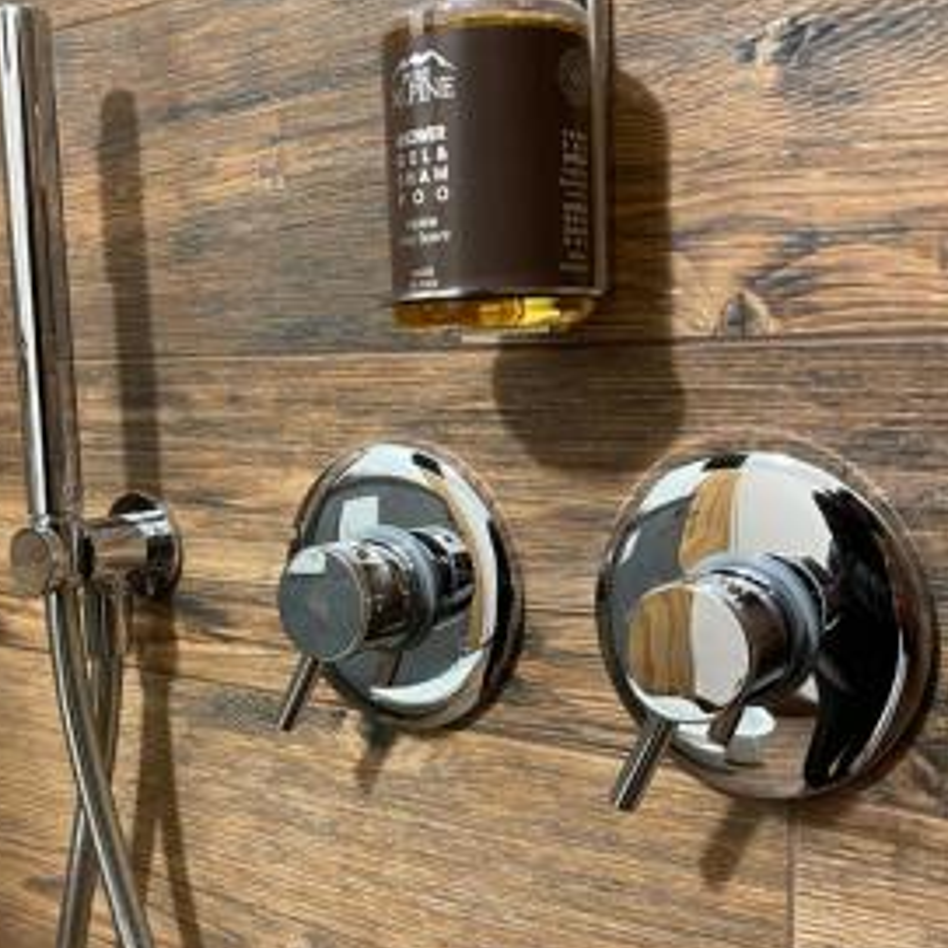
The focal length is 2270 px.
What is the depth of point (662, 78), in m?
0.841
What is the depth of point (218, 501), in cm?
102.3
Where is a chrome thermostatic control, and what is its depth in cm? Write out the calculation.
Location: (764, 627)
Edges: (676, 467), (848, 785)
Size in pixels = sqrt((848 - 676)^2 + (785 - 467)^2) = 362 px
True size: about 12.9 cm
Depth = focal length * true size / size in pixels = 2270 * 12.9 / 362 = 80.9 cm
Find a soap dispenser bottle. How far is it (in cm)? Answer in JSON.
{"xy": [491, 127], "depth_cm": 81.0}
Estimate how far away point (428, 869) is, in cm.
97.1
